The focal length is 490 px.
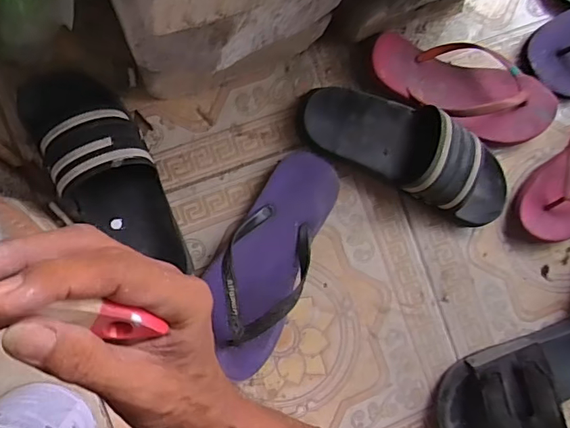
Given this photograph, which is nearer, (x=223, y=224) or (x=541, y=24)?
(x=223, y=224)

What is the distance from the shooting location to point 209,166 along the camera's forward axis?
0.563m

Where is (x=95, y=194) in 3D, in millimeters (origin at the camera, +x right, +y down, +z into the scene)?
(-202, -20, 512)

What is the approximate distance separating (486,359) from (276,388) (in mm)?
251

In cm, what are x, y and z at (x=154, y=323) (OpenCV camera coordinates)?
(-5.8, 4.9, 21.2)

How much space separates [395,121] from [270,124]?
5.81 inches

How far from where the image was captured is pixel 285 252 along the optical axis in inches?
21.70

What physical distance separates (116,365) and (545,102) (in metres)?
0.615

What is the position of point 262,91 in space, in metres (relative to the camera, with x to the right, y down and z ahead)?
(-0.027, -0.142, 0.580)

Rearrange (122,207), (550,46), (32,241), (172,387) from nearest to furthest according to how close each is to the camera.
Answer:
(32,241) < (172,387) < (122,207) < (550,46)

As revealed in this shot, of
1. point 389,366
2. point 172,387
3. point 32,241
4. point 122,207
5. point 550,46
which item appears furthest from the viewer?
point 550,46

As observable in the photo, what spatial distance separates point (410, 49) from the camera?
0.611 meters

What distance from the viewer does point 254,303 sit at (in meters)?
0.529

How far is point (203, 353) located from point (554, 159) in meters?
0.579

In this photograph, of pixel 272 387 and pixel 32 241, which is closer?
pixel 32 241

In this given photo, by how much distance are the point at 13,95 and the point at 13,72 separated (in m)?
0.024

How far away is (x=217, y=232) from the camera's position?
55.4cm

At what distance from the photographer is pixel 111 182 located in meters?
0.514

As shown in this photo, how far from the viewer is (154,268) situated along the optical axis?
0.678 ft

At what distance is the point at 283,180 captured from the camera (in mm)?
557

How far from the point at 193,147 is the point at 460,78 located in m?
0.345

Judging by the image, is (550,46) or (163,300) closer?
(163,300)

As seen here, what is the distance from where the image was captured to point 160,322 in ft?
0.703
